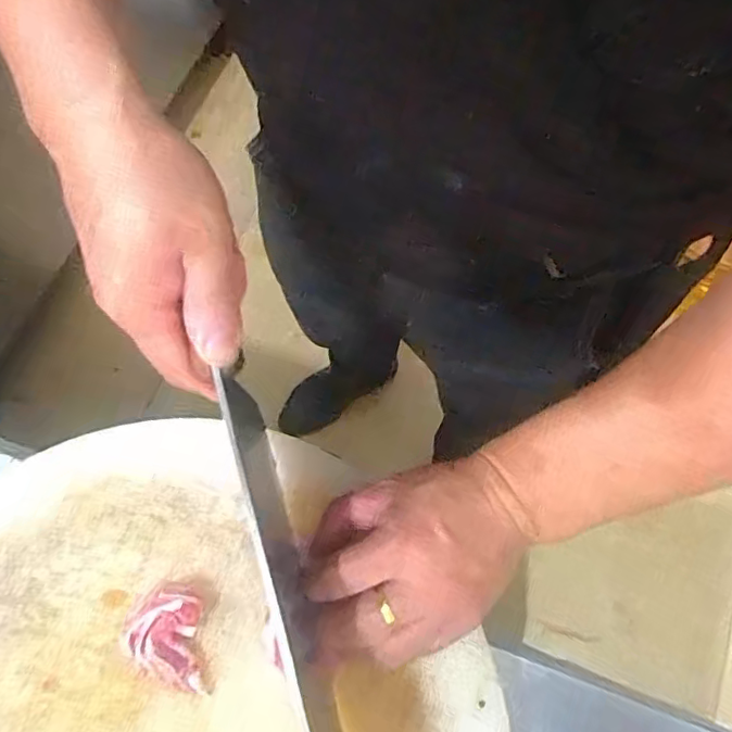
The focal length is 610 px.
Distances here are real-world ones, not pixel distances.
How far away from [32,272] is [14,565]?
3.480ft

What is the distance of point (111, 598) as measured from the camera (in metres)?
0.346

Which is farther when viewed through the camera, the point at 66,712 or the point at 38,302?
the point at 38,302

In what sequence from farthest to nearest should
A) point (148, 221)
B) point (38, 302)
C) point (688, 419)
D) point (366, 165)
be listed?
point (38, 302)
point (366, 165)
point (688, 419)
point (148, 221)

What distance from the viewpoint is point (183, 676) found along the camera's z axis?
1.063 ft

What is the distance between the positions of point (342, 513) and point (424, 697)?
109 millimetres

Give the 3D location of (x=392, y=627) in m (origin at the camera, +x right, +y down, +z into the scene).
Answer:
(0.013, 0.127, 0.298)

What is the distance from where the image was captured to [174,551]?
355 mm

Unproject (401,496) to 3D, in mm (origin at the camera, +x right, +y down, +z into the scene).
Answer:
(19, 69, 323)

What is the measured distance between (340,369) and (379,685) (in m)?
0.281

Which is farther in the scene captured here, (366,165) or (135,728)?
(366,165)

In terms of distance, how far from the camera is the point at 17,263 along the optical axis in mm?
1217

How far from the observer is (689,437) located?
278 mm

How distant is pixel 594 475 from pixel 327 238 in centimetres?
30.7

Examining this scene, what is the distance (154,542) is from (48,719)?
0.334ft

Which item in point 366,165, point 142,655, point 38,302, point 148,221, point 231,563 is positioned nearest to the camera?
point 148,221

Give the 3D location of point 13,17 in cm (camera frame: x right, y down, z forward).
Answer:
(-14.7, -14.5, 25.5)

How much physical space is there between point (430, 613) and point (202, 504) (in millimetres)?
148

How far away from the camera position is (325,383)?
551mm

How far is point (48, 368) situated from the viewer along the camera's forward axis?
1245 millimetres

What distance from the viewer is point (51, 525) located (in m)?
0.357

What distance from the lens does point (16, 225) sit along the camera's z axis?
1.215m

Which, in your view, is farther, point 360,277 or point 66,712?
point 360,277
